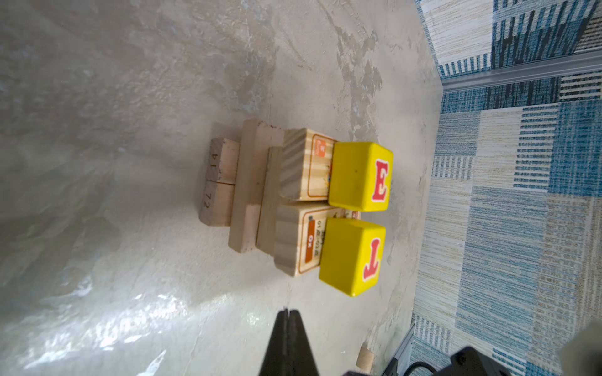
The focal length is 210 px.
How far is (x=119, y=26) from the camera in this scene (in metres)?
0.098

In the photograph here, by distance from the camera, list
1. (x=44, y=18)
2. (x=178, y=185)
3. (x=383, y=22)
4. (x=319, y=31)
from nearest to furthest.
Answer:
(x=44, y=18)
(x=178, y=185)
(x=319, y=31)
(x=383, y=22)

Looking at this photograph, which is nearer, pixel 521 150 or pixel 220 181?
pixel 220 181

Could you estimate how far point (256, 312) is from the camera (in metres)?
0.178

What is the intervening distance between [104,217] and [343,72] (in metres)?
0.241

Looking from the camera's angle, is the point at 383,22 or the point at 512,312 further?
the point at 512,312

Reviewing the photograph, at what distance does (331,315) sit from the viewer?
27.1 cm

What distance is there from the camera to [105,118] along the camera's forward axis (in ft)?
0.319

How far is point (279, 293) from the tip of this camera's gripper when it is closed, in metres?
0.112

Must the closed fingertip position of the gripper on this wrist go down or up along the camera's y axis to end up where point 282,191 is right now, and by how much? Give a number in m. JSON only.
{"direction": "up", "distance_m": 0.047}

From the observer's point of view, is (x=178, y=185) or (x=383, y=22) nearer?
(x=178, y=185)

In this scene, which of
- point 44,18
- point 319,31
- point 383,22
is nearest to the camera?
point 44,18

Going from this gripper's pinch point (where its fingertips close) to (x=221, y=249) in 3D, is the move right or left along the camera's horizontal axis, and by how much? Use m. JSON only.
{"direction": "left", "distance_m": 0.046}

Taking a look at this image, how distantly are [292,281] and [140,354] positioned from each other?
124 mm

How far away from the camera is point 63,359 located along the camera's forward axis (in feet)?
0.311

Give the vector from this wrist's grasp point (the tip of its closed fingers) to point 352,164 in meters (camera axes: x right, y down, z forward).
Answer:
(0.030, -0.058, 0.002)

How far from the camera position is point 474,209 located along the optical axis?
2.052ft

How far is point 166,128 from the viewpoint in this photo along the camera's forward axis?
0.378 ft

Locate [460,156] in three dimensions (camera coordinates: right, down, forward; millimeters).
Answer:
(536, -72, 659)

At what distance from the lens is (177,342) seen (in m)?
0.132

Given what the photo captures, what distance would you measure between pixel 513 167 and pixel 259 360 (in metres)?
0.777

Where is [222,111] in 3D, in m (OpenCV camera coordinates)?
(-0.043, -0.043, 0.138)

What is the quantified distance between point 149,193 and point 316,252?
92 millimetres

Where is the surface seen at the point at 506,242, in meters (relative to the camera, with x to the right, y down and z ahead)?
(0.593, 0.156, 0.575)

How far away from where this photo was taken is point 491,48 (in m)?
0.532

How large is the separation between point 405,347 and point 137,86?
0.850m

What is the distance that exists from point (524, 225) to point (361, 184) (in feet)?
2.484
